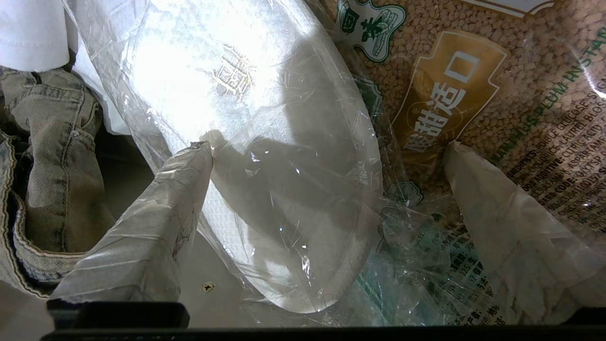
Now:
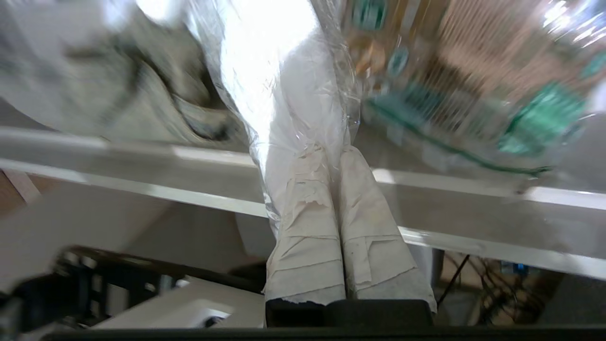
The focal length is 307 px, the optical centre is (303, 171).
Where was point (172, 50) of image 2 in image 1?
[31, 118]
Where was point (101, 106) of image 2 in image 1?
out of view
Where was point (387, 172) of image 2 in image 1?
out of view
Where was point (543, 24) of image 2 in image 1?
out of view
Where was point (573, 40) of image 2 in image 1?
out of view
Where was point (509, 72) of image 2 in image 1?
out of view
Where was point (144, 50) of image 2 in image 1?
out of view
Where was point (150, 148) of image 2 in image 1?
out of view
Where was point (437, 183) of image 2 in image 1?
out of view
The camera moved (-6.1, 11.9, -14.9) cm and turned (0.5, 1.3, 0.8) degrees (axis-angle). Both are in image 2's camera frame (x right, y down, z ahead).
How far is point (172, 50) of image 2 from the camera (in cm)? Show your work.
Match in image 1: (31, 118)
Lens distortion: small
With the camera's turn undone = (31, 118) rotated by (-0.5, -1.3, -0.8) degrees = (18, 124)
Disparity in x = 18 − 172 = -154 px
Pixels from centre = 18 − 303 = -285 px
Depth = (focal length × move right − pixels from centre × move ahead) / disparity = (307 × (-6.1) − (-285) × (-14.9)) / (-154) = (-1872.7 − 4246.5) / (-154) = -6119.2 / (-154) = 39.7 cm
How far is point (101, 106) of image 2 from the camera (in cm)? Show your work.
Match in image 1: out of view, so can't triangulate
Depth by eye ≈ 38.4 cm
